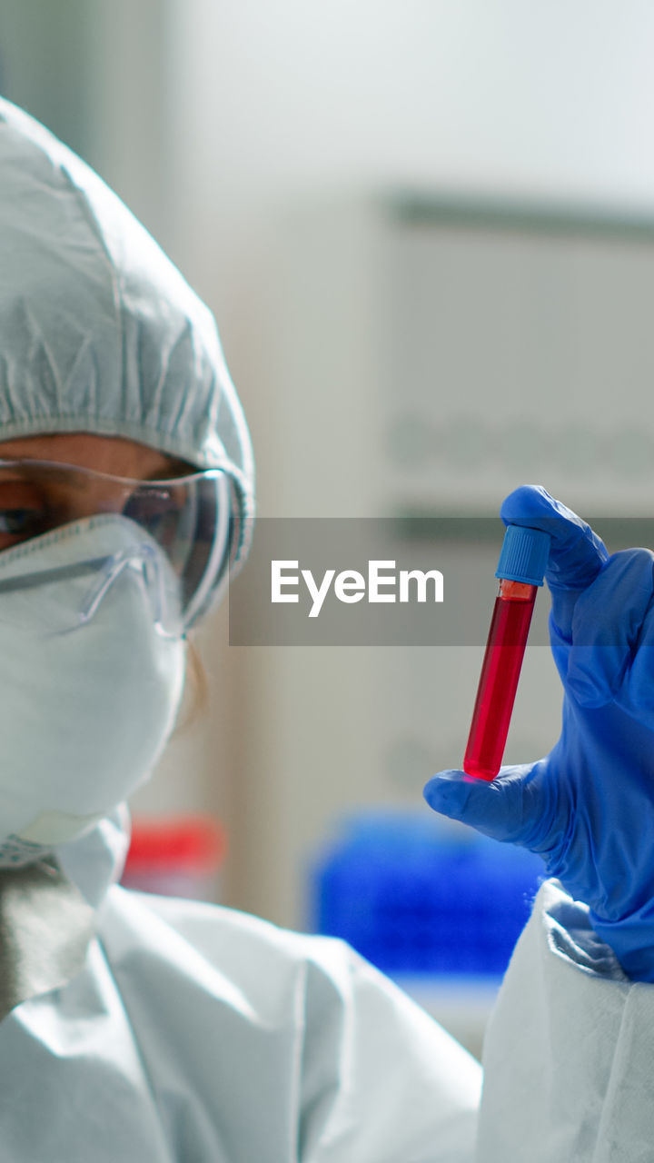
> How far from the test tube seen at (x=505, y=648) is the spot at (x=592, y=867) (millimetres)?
82
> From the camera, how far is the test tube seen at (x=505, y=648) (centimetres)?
47.1
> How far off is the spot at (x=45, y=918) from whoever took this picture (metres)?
0.613
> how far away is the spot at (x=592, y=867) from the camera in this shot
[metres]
0.495
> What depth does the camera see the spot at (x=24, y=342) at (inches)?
23.5
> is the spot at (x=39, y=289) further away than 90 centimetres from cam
no
